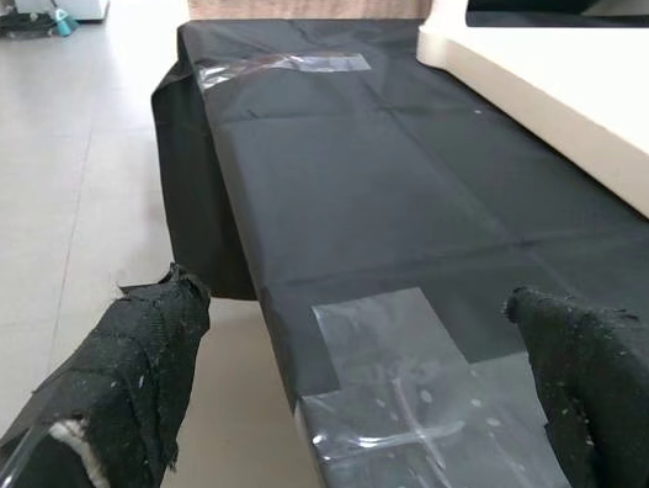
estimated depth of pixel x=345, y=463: 0.18 metres
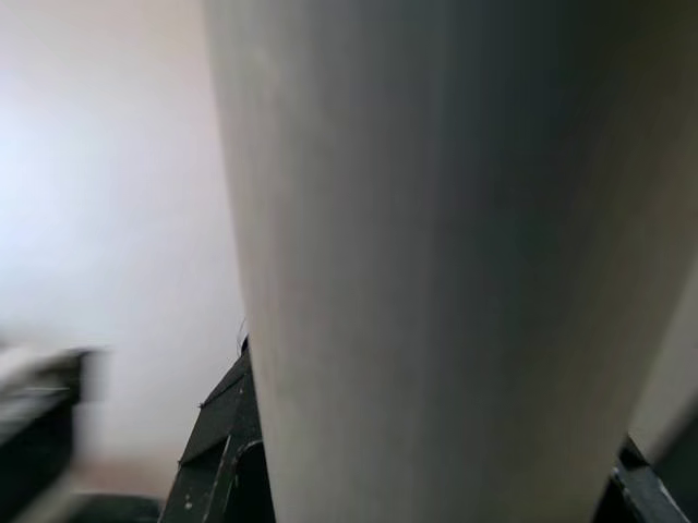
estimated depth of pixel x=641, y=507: 0.06 metres
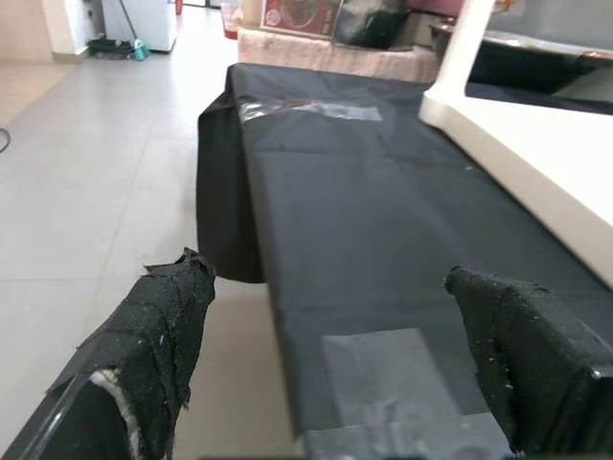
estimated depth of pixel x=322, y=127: 0.46 metres
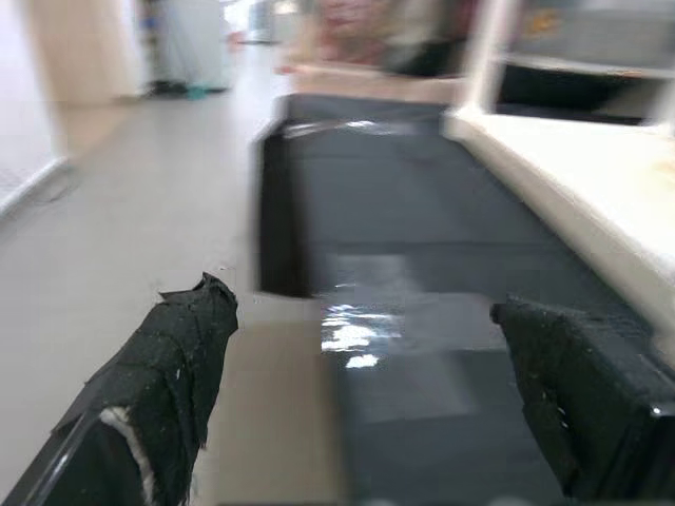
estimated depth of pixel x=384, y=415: 0.22 metres
